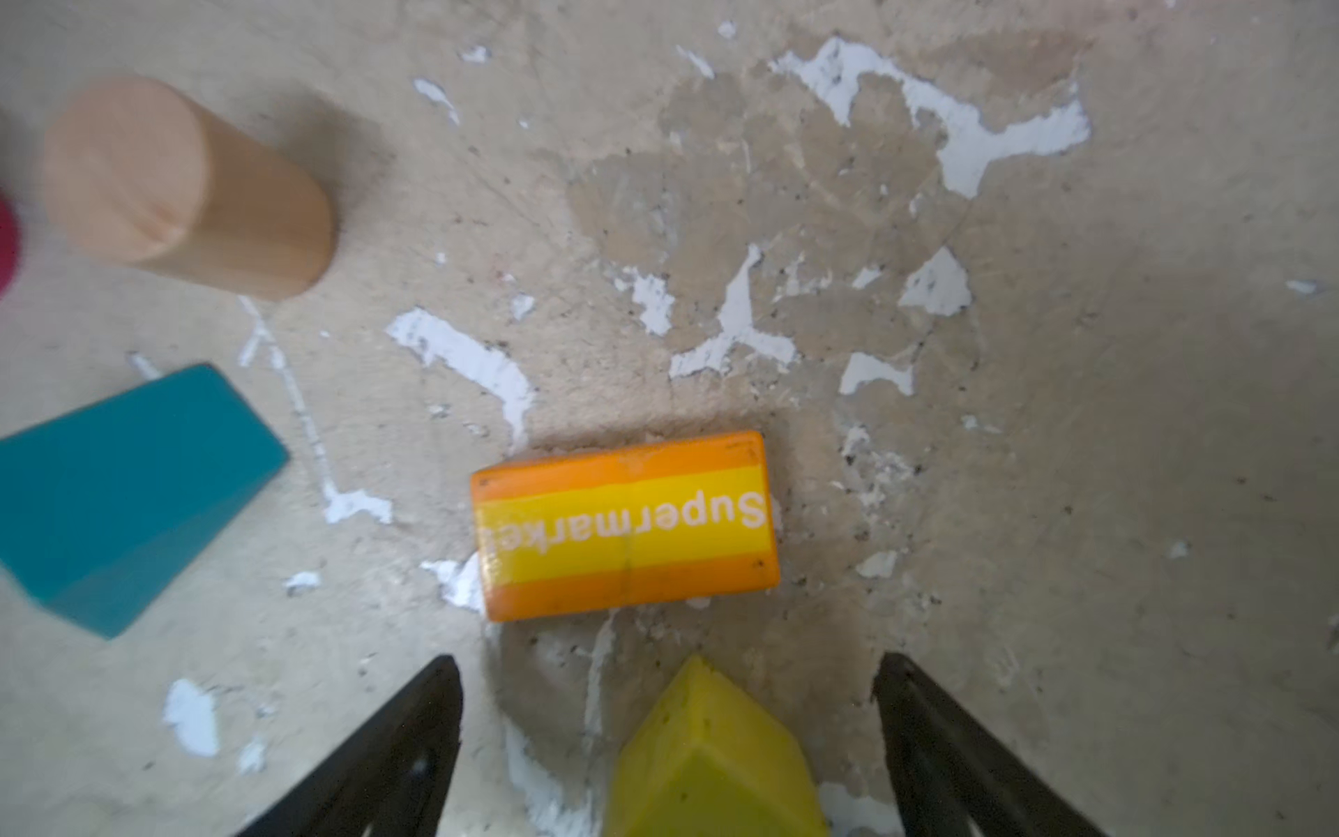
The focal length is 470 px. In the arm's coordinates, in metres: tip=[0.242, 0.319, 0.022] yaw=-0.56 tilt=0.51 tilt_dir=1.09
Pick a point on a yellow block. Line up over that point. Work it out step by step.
Yellow block: at (644, 524)
Where the gripper would land: (663, 672)
Gap right in the image ≈ -0.004 m
Gap up in the image ≈ 0.031 m
Image right, in the arm's axes = (cos(yaw), sin(yaw)) = (cos(-0.56), sin(-0.56)) = (0.847, -0.531)
Image up, in the arm's axes = (-sin(yaw), cos(yaw)) = (0.531, 0.847)
Move = gap right × image right + gap up × image up = -0.004 × (0.847, -0.531) + 0.031 × (0.531, 0.847) = (0.013, 0.028) m
Target = tip + move = (0.242, 0.319) + (0.013, 0.028) = (0.255, 0.347) m
Distance to move = √(0.013² + 0.028²) = 0.031 m
Lined up before moving (within 0.02 m)? 0.031 ≥ 0.02, so no
